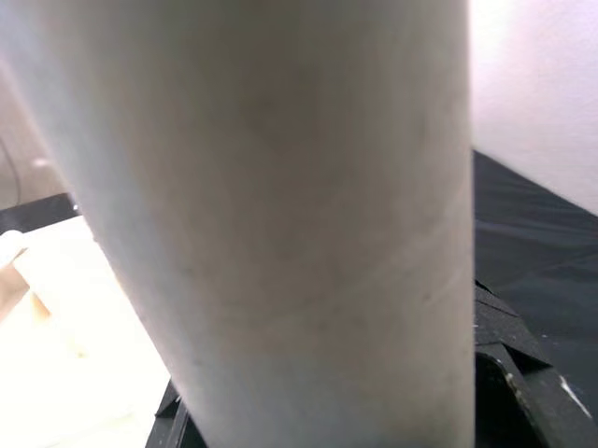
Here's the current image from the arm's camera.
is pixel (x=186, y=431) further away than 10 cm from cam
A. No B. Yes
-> A. No
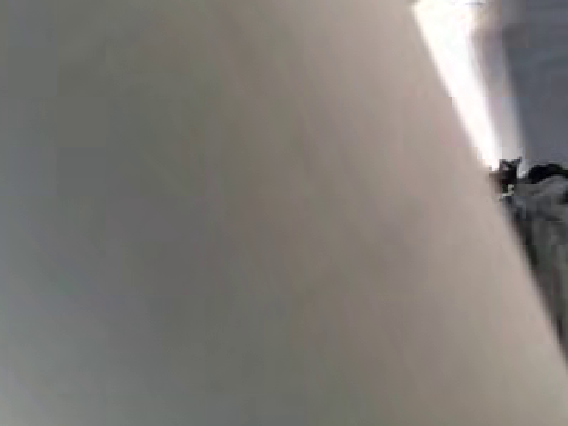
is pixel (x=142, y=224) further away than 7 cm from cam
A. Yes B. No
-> B. No
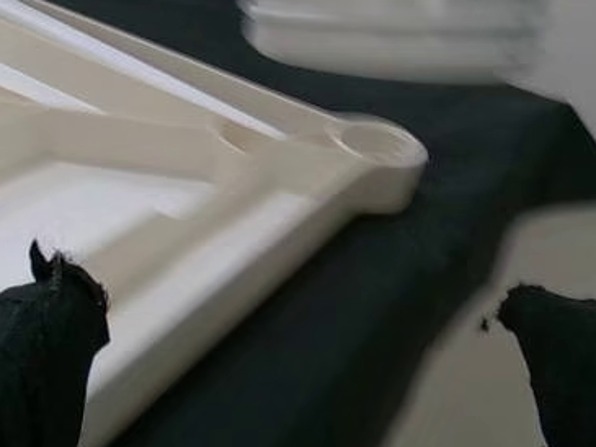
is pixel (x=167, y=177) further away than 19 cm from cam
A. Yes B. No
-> A. Yes
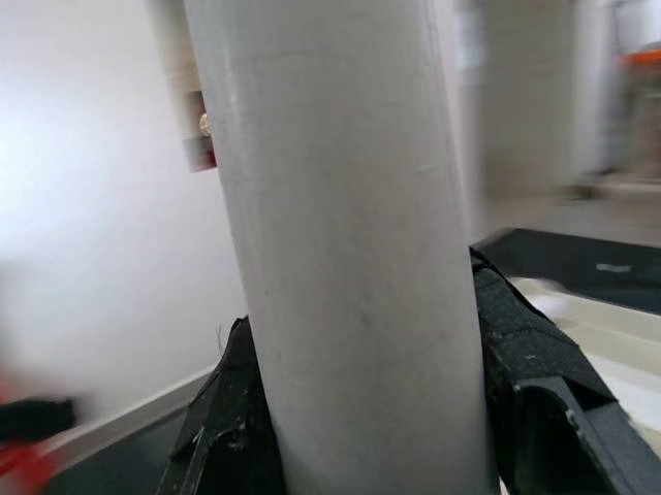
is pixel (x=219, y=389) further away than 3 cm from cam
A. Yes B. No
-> A. Yes
